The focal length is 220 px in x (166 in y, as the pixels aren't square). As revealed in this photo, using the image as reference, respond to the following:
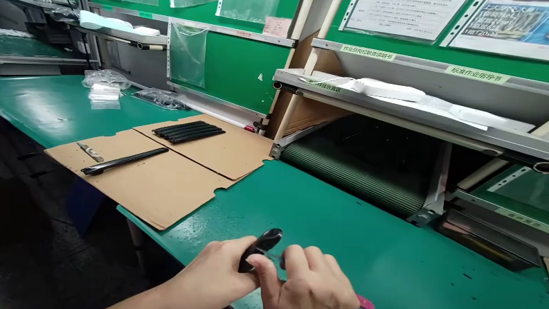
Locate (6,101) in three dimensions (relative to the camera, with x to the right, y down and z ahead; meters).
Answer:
(-1.104, -0.288, 0.785)

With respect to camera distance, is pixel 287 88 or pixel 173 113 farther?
pixel 173 113

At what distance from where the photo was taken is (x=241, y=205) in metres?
0.54

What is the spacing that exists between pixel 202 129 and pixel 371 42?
641 millimetres

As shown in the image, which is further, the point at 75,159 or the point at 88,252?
the point at 88,252

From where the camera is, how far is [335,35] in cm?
62.1

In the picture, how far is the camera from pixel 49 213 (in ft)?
4.07

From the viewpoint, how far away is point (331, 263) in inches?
10.20

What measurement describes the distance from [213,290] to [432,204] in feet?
2.02

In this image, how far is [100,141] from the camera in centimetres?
114.4

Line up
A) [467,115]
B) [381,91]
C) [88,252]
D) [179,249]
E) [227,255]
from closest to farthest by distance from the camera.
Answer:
1. [227,255]
2. [179,249]
3. [467,115]
4. [381,91]
5. [88,252]

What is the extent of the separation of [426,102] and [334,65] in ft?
1.01

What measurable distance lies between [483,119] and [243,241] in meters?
0.53

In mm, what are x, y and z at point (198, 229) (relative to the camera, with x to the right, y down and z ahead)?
(-162, 211, 454)

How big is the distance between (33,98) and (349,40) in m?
1.30

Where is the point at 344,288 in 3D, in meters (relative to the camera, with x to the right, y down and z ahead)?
(0.069, 0.181, 0.234)

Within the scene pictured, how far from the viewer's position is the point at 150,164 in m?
0.60

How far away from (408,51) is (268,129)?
54.3cm

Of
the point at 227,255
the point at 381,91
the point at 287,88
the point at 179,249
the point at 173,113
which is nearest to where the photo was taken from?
the point at 227,255

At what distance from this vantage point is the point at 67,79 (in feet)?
3.87

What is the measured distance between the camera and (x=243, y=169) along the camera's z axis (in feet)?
2.19

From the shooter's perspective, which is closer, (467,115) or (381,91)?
(467,115)

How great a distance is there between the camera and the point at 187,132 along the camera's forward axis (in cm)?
79.9
